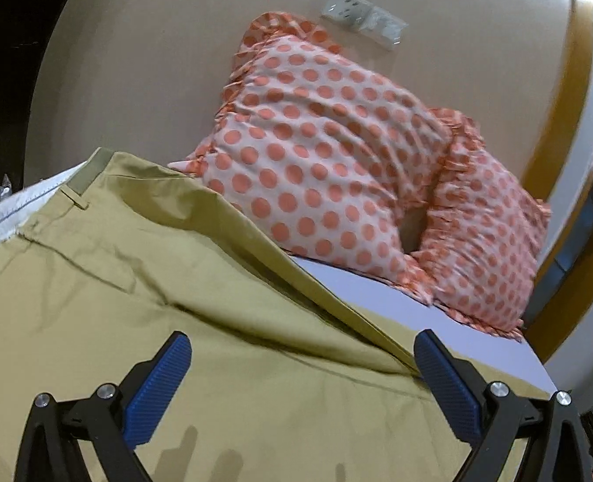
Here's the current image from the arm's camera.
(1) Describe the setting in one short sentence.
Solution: It is an indoor room with a bed against a plain wall.
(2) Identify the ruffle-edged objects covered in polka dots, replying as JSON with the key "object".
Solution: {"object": "pillows"}
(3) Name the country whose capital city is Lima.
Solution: Peru
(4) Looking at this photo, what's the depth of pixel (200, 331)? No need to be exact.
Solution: 207 millimetres
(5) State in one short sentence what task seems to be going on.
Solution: The gripper seems to be handling or folding a garment.
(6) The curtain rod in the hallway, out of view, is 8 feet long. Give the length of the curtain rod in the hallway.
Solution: 8 feet
